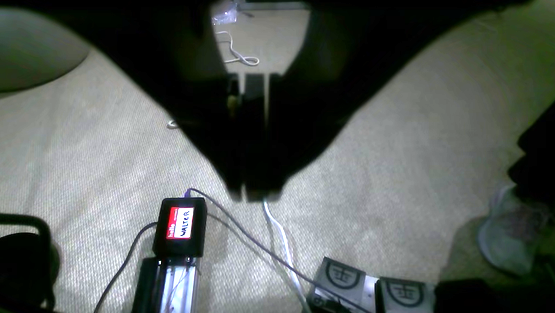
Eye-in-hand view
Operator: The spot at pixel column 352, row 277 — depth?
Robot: Looks like 59.6 centimetres.
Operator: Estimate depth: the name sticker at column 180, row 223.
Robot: 59.9 centimetres, roughly.
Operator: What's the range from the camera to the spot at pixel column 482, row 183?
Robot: 81.0 centimetres, roughly.
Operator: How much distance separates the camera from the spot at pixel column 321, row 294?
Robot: Somewhere near 56.9 centimetres.
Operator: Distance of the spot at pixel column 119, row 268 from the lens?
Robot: The spot at pixel column 119, row 268 sits about 63.9 centimetres away.
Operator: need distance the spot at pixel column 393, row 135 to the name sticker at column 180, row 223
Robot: 64.5 centimetres
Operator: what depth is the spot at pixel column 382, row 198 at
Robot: 75.6 centimetres or so.
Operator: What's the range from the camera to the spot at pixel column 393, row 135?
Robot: It's about 89.9 centimetres away.
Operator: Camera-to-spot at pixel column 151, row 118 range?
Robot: The spot at pixel column 151, row 118 sits about 93.2 centimetres away.
